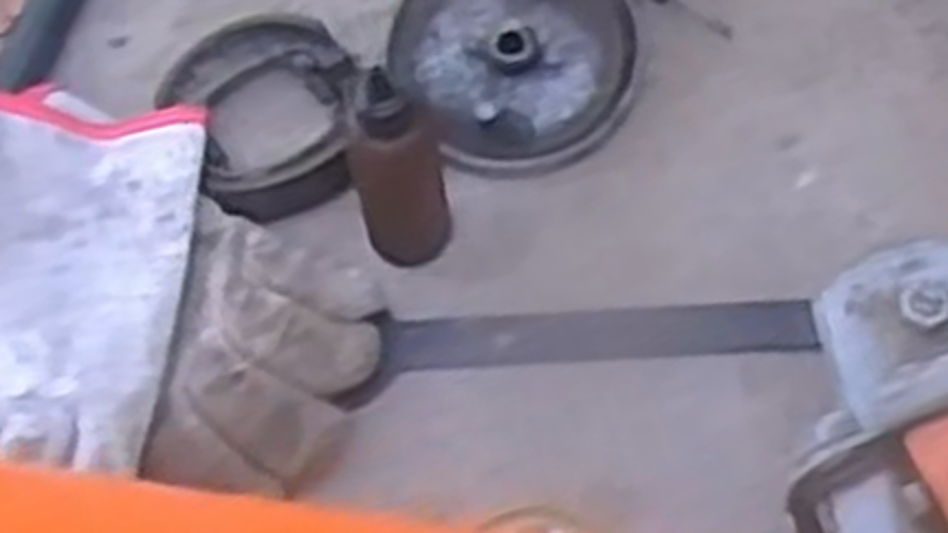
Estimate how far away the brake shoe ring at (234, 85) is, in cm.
79.5
